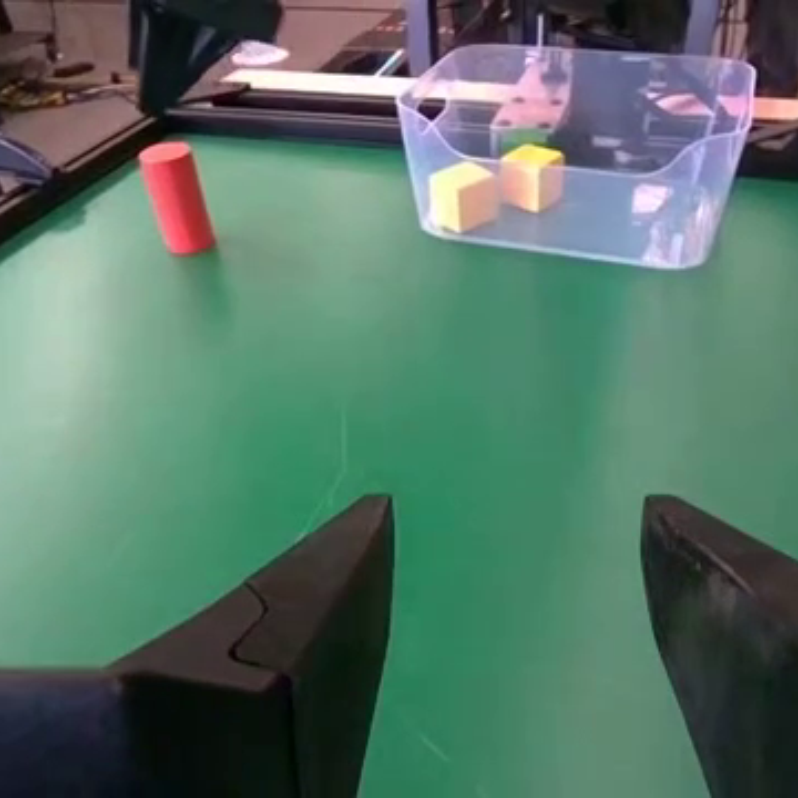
| breadth of the yellow block at <462, 185> | 1.6 inches |
| distance camera to the yellow cube at <530, 167> | 15.5 inches |
| lens-to-smooth orange cylinder distance | 16.3 inches |
